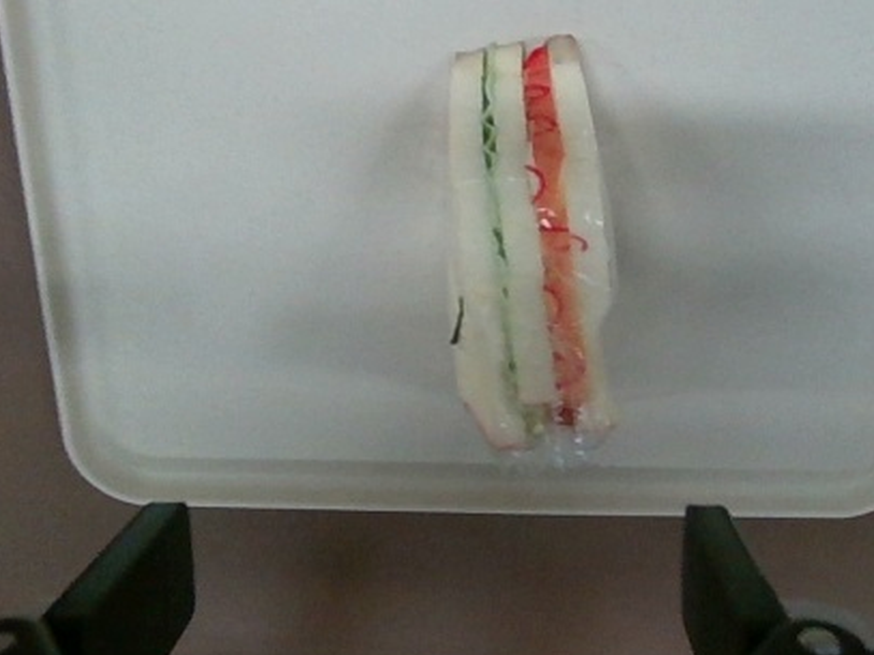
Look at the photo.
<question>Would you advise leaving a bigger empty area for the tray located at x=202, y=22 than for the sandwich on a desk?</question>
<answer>yes</answer>
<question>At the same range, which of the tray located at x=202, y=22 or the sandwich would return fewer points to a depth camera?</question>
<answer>the sandwich</answer>
